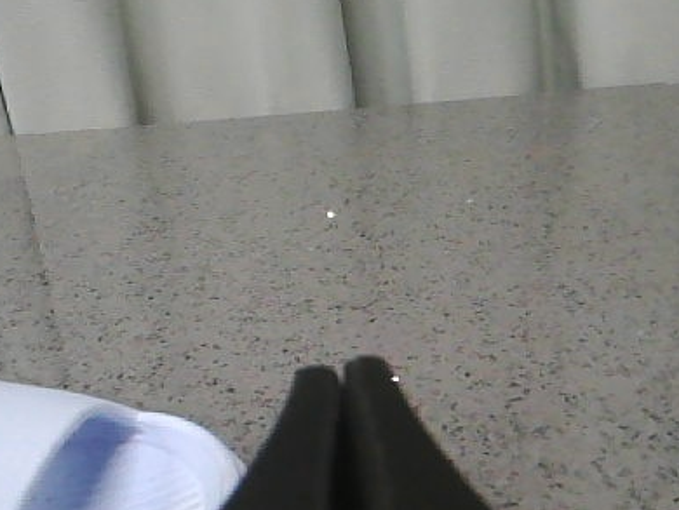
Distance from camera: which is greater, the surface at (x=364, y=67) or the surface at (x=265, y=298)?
The surface at (x=364, y=67).
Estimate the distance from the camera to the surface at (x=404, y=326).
33.3 cm.
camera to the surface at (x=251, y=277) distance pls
38.6 cm.
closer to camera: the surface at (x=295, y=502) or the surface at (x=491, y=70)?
The surface at (x=295, y=502).
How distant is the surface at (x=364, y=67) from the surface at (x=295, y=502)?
57.3 cm.
